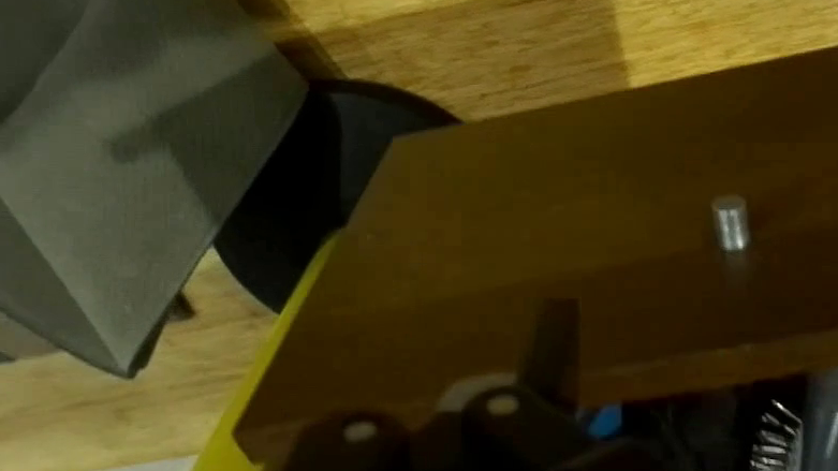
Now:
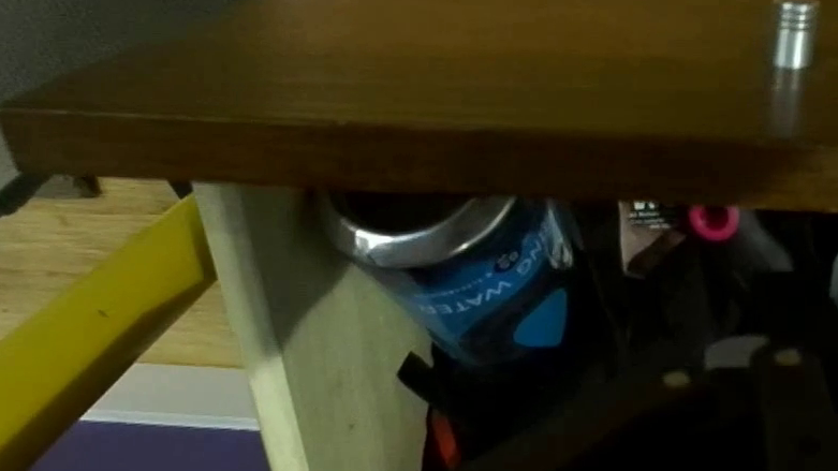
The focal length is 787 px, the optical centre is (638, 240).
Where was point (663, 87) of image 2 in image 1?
[647, 302]
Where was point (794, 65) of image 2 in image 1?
[738, 245]
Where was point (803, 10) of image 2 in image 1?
[732, 209]
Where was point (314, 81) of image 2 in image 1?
[415, 356]
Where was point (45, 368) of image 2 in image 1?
out of view
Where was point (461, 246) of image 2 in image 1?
moved
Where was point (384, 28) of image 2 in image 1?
[439, 269]
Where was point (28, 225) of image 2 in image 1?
hidden
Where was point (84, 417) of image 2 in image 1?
out of view
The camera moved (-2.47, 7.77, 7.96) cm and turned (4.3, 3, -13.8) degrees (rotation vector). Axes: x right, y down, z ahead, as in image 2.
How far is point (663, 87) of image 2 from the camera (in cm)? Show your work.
Match in image 1: (647, 302)
Lens distortion: small
Without the rotation = (647, 302) rotated by (-4.3, -3, 13.8) degrees = (584, 357)
Parallax in y = 357 - 87 = 270 px
Pixels from centre = 357 - 240 = 117 px
Depth = (focal length * move down - pixels from centre * move ahead) / parallax = (787 * 7.77 - 117 * 7.96) / 270 = (6114.99 - 931.32) / 270 = 5183.67 / 270 = 19.2 cm
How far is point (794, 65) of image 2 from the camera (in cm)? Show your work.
Match in image 1: (738, 245)
Lens distortion: small
Without the rotation = (738, 245) rotated by (-4.3, -3, 13.8) degrees = (686, 322)
Parallax in y = 322 - 65 = 257 px
Pixels from centre = 322 - 240 = 82 px
Depth = (focal length * move down - pixels from centre * move ahead) / parallax = (787 * 7.77 - 82 * 7.96) / 257 = (6114.99 - 652.72) / 257 = 5462.27 / 257 = 21.3 cm
